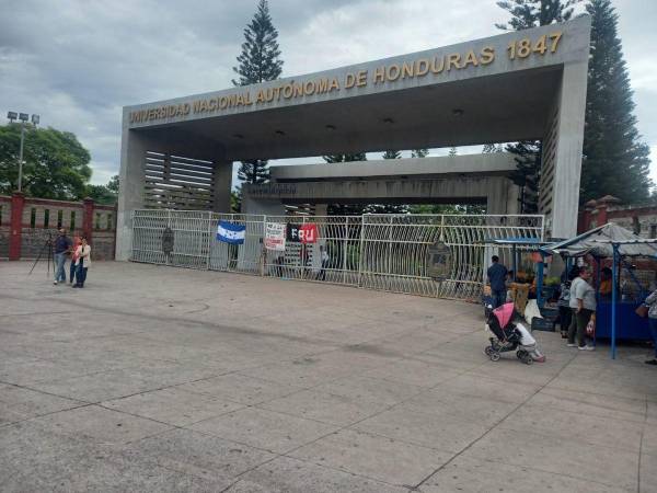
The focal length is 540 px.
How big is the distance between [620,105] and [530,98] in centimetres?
1753

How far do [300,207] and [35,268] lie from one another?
16726mm

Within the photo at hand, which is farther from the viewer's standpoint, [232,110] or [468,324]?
[232,110]

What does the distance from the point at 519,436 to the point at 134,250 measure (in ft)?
77.5

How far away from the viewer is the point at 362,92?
17516 mm

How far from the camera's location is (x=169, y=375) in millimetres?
6488

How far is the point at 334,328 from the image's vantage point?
1078 centimetres

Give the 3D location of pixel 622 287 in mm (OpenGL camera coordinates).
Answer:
(6798, -949, -12586)

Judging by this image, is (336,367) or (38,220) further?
(38,220)

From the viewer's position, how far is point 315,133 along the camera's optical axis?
80.6ft

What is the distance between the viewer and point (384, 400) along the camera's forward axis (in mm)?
6035

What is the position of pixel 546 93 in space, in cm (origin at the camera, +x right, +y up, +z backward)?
(680, 476, -1695)

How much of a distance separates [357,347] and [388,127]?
15.3 m

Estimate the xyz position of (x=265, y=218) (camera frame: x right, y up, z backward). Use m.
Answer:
(-2.47, 1.10, -21.36)

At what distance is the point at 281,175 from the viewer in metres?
29.4

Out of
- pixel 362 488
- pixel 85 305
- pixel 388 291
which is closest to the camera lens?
pixel 362 488

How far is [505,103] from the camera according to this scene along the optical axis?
18.2m

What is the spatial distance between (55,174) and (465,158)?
41601mm

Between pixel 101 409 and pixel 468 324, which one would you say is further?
pixel 468 324

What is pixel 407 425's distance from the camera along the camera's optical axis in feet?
17.1

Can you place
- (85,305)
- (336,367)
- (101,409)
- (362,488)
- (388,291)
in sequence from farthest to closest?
(388,291)
(85,305)
(336,367)
(101,409)
(362,488)

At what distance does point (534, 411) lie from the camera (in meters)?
5.93

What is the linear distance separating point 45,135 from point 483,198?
44005 millimetres
